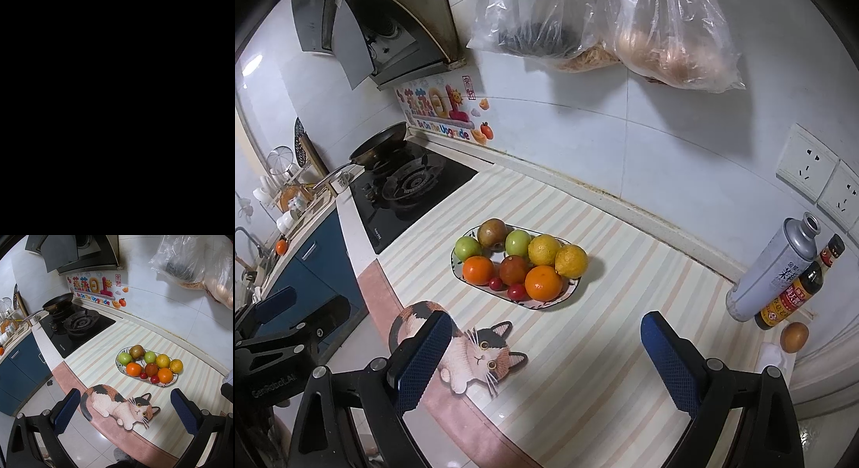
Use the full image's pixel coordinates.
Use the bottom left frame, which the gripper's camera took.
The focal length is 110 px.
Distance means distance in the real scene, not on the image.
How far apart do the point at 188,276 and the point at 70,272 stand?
33.13 inches

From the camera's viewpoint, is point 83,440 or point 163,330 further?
point 83,440

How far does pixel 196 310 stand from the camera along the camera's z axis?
36.0 centimetres

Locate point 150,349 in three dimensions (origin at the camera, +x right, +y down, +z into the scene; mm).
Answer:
(169, -11, 538)

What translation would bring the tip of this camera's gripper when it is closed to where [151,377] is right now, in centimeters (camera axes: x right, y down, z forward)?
(12.3, 5.7, 26.8)

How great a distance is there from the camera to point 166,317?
0.509 m

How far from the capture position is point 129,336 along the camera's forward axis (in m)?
0.607

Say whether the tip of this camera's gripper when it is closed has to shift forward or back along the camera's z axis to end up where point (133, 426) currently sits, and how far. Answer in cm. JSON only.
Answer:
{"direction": "forward", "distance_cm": 18.7}

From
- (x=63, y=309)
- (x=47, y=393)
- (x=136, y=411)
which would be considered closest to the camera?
(x=136, y=411)

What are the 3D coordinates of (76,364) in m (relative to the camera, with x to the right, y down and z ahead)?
(-0.197, 0.059, 0.515)

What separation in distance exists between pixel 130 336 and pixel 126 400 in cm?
34.8

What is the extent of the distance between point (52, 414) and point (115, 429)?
0.334 meters

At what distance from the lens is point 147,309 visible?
0.567 m

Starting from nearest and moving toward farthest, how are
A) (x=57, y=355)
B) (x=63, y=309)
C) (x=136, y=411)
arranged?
(x=136, y=411) → (x=57, y=355) → (x=63, y=309)

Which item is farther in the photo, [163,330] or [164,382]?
[163,330]

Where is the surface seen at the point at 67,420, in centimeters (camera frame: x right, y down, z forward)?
(-4.5, 6.0, 7.7)

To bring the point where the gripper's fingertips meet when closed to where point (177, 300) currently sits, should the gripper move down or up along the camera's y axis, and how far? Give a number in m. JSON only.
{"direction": "up", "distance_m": 0.280}

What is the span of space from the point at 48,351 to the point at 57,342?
80mm

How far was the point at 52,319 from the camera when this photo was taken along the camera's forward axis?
2.804ft

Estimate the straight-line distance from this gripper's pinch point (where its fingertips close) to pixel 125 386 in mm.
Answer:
311

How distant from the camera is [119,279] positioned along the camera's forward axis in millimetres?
555

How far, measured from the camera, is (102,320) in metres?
0.733

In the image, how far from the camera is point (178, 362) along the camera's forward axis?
1.243 ft

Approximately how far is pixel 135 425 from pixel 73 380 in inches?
12.60

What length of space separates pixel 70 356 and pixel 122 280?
0.517 meters

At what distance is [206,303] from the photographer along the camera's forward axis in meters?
0.309
